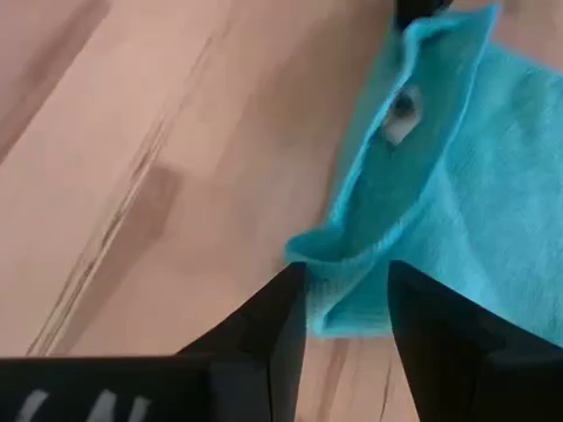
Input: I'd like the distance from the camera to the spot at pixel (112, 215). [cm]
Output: 13.4
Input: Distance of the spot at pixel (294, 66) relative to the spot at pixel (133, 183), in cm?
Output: 8.1
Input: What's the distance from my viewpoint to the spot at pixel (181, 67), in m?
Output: 0.155
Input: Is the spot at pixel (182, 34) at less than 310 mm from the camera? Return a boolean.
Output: True
